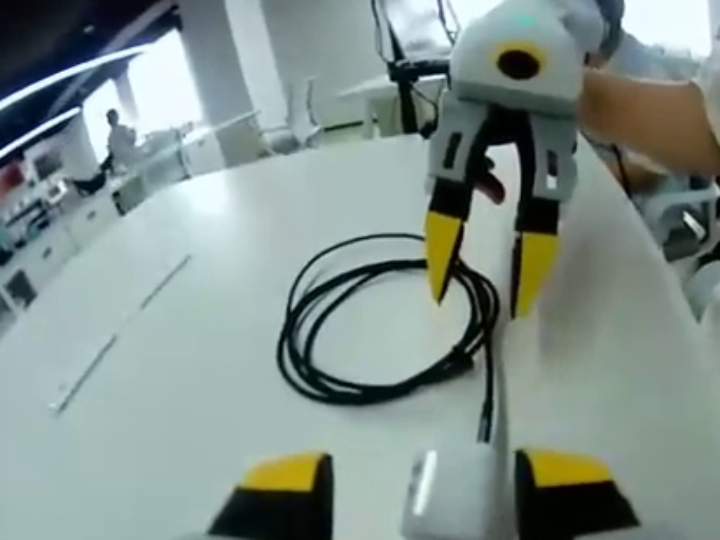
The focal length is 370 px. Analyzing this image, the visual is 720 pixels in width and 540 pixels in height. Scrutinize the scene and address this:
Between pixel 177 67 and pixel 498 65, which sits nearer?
pixel 498 65

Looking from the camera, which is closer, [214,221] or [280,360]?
[280,360]

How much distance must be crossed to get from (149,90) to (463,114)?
19.144 ft

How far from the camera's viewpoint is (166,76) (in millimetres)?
4127

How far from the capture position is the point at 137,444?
8.47 inches

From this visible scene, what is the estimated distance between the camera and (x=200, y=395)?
0.799ft

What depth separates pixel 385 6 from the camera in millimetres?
637

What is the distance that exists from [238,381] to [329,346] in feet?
0.24

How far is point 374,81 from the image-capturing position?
2358 mm

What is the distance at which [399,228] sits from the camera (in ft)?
1.22

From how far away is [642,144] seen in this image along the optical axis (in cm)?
23.9

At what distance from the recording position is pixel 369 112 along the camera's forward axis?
218.8 centimetres

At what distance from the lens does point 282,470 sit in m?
0.09

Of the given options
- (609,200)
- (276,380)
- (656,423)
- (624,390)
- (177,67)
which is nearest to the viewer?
(656,423)

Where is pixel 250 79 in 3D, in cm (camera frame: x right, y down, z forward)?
(-131.4, -215.4, 368.1)

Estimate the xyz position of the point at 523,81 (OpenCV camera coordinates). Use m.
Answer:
(0.080, -0.099, 0.158)

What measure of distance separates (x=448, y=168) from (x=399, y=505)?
0.17 meters

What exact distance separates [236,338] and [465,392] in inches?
7.48

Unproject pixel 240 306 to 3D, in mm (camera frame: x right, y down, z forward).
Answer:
(-112, 33, 328)

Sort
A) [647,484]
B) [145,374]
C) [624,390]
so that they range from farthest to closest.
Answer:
[145,374] → [624,390] → [647,484]

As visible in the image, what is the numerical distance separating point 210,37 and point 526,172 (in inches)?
181.85

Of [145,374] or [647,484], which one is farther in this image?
[145,374]

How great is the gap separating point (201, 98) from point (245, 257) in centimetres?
445.7
